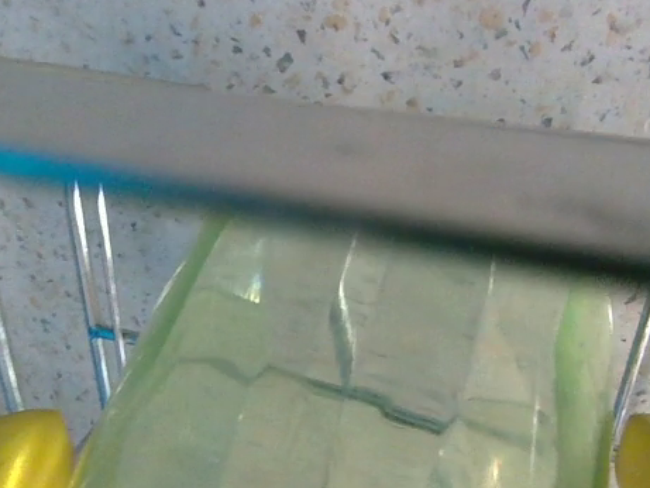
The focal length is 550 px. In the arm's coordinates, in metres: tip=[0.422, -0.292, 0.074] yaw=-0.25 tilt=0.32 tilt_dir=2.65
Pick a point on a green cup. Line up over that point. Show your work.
Green cup: at (347, 371)
Spot straight below the gripper: (410, 291)
Error right in the picture: about -0.013 m
Error up in the picture: about -0.019 m
Picture right, in the arm's axes = (cos(yaw), sin(yaw)) = (cos(-0.25), sin(-0.25)) = (0.969, -0.247)
Picture up, in the arm's axes = (-sin(yaw), cos(yaw)) = (0.247, 0.969)
Move = error right * picture right + error up * picture up = -0.013 * (0.969, -0.247) + (-0.019) * (0.247, 0.969) = (-0.017, -0.015) m
Goal = tip + move = (0.422, -0.292) + (-0.017, -0.015) = (0.405, -0.307) m
Length of the move = sqrt((-0.017)^2 + (-0.015)^2) = 0.023 m
Lined up to begin with (within 0.02 m)? 0.023 >= 0.02, so no
